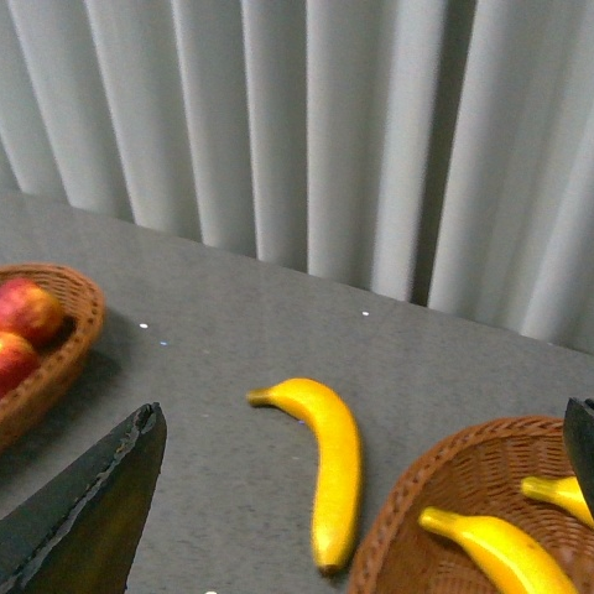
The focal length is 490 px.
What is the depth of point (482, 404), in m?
0.48
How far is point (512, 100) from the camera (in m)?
0.48
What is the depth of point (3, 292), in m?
0.50
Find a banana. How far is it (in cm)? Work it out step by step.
Position in the image: (509, 556)
Edges: (483, 571), (519, 528)
Size in the image = √((519 − 483)² + (571 − 528)²) = 56 px
Real size ≈ 3.7 cm
Distance = focal length × real size / size in the image = 490 × 3.7 / 56 = 32.4 cm
